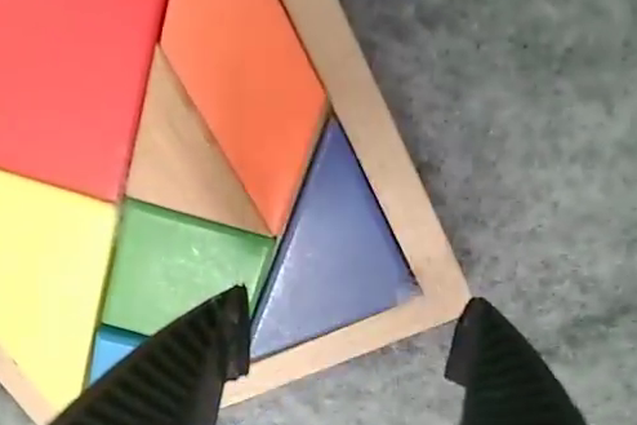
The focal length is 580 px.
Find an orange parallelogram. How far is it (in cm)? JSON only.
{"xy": [248, 58], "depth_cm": 12.4}
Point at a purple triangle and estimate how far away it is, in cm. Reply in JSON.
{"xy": [332, 252], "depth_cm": 14.5}
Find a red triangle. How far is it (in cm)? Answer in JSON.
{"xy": [41, 58], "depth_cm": 12.7}
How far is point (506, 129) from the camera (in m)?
0.131
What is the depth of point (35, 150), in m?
0.136
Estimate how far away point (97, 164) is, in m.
0.137
